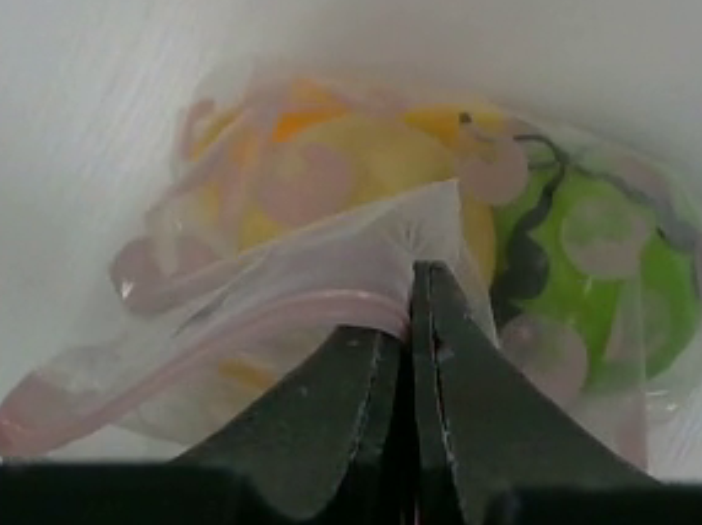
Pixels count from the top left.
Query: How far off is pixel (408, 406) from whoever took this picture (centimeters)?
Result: About 9.8 cm.
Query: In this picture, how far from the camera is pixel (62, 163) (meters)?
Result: About 0.418 m.
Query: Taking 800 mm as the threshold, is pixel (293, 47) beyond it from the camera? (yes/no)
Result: No.
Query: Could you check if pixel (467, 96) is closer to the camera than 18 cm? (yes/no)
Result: No.
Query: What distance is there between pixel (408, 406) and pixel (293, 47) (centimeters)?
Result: About 31.1 cm.
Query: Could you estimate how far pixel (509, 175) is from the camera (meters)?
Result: About 0.352 m.
